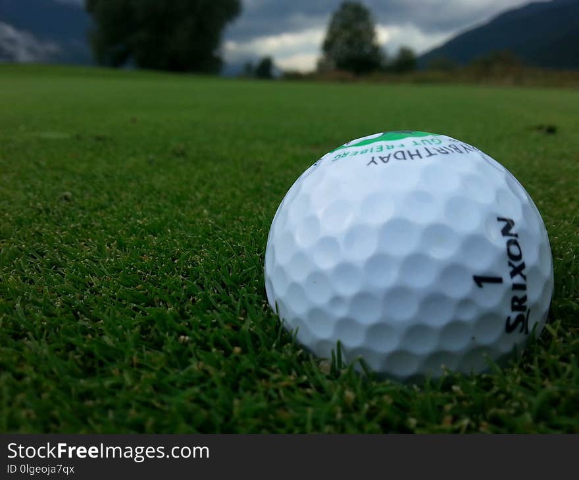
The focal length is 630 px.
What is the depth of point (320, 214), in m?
0.098
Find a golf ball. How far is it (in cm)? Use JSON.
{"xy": [409, 257], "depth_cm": 9.0}
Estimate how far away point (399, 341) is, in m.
0.089
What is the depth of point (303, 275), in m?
0.097
